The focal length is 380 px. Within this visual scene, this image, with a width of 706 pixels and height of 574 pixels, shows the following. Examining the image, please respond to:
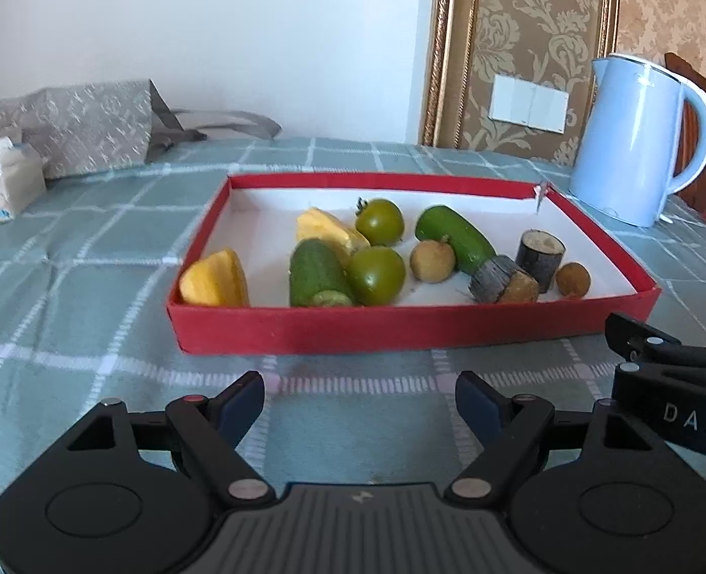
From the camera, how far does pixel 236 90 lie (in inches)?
26.03

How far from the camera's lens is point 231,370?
181 millimetres

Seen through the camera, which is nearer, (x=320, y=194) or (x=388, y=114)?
(x=320, y=194)

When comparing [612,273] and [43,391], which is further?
[612,273]

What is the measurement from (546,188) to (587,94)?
48.8 cm

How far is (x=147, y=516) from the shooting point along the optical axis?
0.157ft

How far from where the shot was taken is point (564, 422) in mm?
85

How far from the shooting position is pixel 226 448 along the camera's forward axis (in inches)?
2.86

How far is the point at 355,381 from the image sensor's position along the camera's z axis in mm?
184

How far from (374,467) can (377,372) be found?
55 mm

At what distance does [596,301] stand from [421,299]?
0.110 meters

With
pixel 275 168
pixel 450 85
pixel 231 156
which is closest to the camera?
pixel 275 168

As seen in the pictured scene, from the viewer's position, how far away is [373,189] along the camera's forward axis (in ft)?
1.106

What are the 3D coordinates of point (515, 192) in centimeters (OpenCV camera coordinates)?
(16.6, -9.6, 35.6)

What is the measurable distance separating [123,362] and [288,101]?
0.654 meters

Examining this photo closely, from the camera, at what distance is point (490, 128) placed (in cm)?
65.2

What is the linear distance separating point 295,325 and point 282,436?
2.03 inches

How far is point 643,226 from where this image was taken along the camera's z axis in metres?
0.418

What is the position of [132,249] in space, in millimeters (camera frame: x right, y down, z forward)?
(-178, -30, 270)

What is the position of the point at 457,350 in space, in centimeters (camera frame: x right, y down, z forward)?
(5.8, 3.5, 20.4)

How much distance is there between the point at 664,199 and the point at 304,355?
1.794ft

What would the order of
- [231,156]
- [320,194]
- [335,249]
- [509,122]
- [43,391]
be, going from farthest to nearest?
[509,122] → [231,156] → [320,194] → [335,249] → [43,391]

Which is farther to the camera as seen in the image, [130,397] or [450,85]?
[450,85]
